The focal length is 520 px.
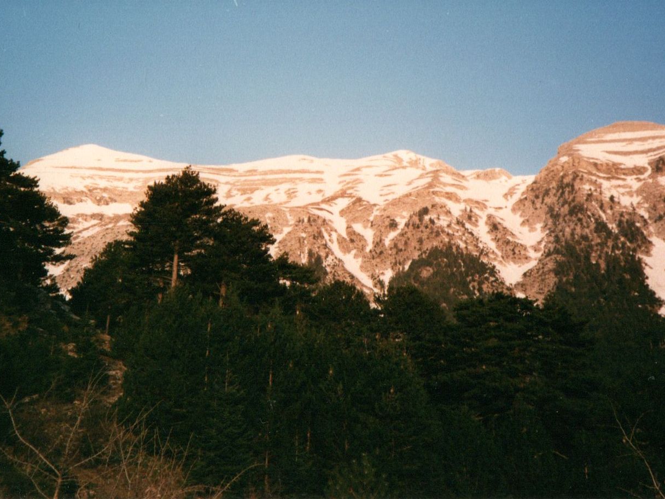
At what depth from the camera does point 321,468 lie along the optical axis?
27.3m

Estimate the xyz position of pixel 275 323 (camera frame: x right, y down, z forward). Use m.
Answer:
(-3.39, 4.41, 31.16)

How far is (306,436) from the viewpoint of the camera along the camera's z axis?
28.3 metres

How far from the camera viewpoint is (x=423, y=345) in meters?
46.2

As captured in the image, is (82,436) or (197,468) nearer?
(82,436)

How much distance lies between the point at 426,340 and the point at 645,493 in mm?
21430

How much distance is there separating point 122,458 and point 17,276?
33.1 m

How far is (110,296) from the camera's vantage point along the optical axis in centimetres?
4420

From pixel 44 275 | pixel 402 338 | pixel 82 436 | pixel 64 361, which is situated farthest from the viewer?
pixel 402 338

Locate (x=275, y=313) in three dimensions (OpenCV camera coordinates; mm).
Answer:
(-3517, 3926, 32038)

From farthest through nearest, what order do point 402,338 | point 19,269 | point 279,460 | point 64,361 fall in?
point 402,338, point 19,269, point 279,460, point 64,361

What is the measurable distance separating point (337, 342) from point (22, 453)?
26.3 metres

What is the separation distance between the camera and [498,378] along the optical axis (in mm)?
38722

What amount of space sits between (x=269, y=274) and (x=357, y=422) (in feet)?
53.6

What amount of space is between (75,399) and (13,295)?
997 centimetres

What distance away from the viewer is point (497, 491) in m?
26.0

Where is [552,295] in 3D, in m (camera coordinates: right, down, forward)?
(19.27, 4.05, 45.52)

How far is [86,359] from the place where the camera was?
24.2 metres

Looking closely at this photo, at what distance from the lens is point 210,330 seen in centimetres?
2709

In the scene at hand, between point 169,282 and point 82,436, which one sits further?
point 169,282

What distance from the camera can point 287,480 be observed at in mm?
25440

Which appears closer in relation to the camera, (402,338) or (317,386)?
(317,386)

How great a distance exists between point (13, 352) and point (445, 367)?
33898 mm
